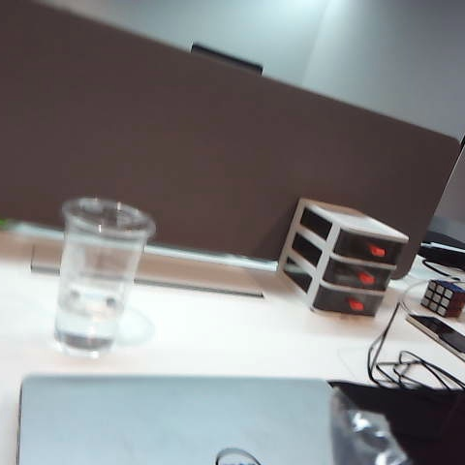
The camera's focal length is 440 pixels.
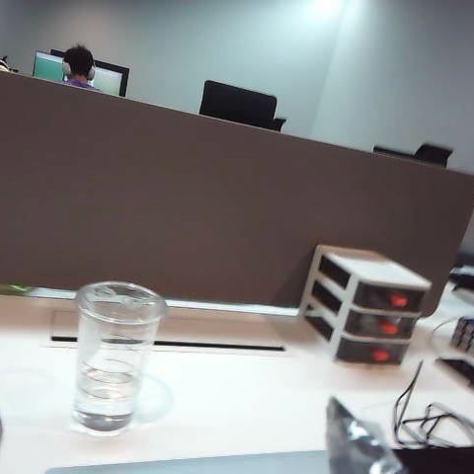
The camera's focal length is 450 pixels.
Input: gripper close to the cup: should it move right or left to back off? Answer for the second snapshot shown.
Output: right
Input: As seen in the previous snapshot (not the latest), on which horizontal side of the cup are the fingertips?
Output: right
